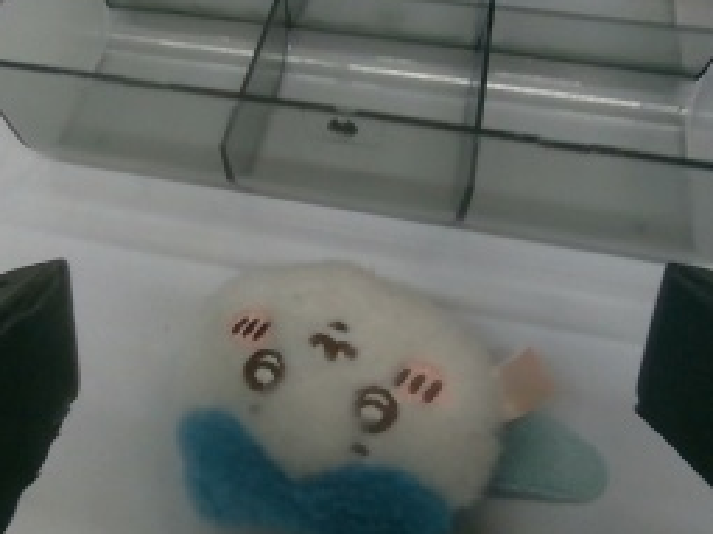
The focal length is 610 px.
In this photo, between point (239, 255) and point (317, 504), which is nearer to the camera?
point (317, 504)

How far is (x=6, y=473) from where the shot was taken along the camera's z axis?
0.221 ft

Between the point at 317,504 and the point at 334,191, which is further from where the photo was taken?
the point at 334,191

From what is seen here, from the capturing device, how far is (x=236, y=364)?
115 mm

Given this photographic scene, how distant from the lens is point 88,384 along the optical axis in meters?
0.14

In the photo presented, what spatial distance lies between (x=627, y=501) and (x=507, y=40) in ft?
0.41

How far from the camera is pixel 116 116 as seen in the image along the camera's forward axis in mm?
140

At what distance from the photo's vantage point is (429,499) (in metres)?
0.11

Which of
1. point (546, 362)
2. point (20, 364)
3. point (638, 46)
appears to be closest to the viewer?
point (20, 364)

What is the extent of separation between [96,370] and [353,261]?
70 millimetres

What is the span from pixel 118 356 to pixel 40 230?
1.82 inches

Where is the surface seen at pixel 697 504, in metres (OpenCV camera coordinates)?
(0.072, 0.050, 0.137)

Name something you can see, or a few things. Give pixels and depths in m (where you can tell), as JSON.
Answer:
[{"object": "clear grey divided tray", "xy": [683, 213]}, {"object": "plush toy", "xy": [345, 401], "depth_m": 0.110}]

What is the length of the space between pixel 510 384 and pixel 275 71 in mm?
110

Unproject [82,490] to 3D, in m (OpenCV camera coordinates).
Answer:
(-0.061, 0.050, 0.131)

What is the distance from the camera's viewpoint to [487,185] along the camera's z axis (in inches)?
5.55

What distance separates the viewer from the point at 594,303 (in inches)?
6.20

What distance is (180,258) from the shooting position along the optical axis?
0.16 metres
